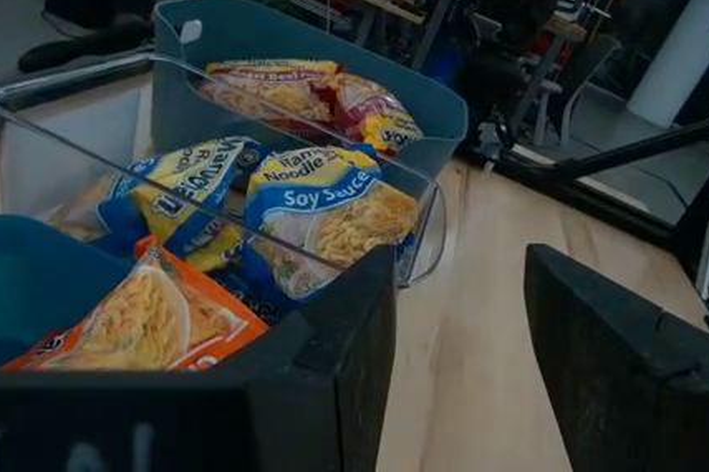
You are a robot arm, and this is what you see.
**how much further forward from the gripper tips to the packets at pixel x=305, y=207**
About 186 millimeters

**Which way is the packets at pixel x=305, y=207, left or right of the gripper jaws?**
Left

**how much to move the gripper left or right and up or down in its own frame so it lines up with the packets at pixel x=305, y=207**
Left: 75 millimeters, down: 65 millimeters

